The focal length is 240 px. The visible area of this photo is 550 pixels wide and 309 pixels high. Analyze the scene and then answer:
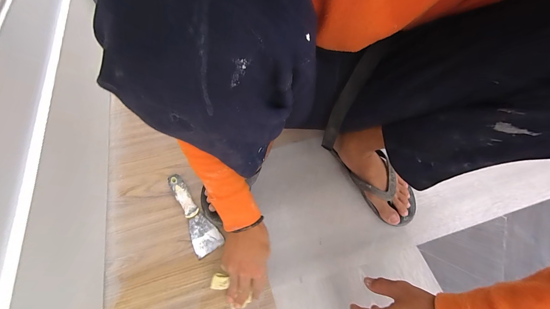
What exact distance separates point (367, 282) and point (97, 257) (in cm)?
48.7

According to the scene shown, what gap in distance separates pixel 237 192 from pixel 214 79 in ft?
0.963

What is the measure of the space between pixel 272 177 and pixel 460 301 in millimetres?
374

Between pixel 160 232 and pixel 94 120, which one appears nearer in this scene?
pixel 160 232

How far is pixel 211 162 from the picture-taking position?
37.6 cm

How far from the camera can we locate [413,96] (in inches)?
11.51

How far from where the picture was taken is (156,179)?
1.831 feet

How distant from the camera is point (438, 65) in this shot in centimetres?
27.0

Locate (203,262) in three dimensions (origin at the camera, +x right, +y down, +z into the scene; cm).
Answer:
(-14.1, 21.3, 46.8)

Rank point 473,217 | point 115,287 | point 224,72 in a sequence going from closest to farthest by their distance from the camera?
point 224,72 → point 115,287 → point 473,217

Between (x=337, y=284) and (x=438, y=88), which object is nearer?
(x=438, y=88)

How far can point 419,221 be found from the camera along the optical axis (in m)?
0.512

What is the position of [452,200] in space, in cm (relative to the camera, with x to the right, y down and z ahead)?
(40.0, 10.4, 53.7)

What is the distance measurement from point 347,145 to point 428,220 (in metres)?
0.240

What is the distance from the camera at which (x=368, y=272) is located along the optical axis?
459 mm

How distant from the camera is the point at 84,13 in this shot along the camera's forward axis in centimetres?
64.5

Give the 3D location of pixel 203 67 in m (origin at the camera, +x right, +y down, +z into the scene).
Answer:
(-0.034, -0.041, 0.112)

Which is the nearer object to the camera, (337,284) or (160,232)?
(337,284)

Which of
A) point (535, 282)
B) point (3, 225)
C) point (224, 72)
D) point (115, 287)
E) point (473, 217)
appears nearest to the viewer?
point (224, 72)

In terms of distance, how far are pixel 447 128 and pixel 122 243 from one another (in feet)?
1.947

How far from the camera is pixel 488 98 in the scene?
224mm

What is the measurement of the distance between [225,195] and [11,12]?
48.4cm

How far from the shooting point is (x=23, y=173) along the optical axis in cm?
35.0
